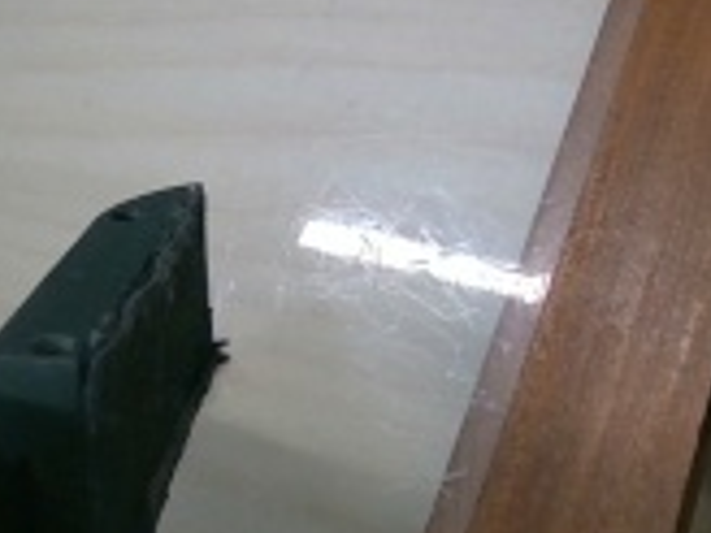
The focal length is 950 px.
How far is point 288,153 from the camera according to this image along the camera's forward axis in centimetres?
16.5

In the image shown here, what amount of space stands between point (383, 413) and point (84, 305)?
0.075 meters

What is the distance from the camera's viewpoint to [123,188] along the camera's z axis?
7.09 inches

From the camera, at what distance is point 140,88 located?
0.611ft

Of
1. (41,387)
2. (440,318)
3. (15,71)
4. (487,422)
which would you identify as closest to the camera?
(41,387)

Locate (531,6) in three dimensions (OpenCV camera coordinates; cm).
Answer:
(2.9, -4.3, 15.2)

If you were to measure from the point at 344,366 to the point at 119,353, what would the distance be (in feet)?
0.255

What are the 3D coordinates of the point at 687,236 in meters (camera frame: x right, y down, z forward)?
(0.030, -0.003, 0.084)

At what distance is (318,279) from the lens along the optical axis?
0.155 meters

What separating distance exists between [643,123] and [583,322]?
0.021 metres

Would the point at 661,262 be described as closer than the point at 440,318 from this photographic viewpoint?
Yes

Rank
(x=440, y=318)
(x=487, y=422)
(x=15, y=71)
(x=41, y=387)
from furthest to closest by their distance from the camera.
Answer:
(x=15, y=71) > (x=440, y=318) > (x=487, y=422) > (x=41, y=387)

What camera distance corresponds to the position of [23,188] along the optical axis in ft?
0.632

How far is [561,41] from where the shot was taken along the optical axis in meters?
0.148

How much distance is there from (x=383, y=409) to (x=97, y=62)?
0.099m

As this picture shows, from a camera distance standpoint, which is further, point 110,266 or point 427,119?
point 427,119

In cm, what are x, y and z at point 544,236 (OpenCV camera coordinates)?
(2.6, -0.4, 12.8)

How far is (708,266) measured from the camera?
0.083m

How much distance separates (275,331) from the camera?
156 millimetres

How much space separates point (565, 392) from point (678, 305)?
0.013 metres

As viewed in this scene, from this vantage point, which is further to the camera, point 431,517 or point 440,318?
point 440,318

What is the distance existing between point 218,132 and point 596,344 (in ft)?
0.346

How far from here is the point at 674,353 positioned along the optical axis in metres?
0.082
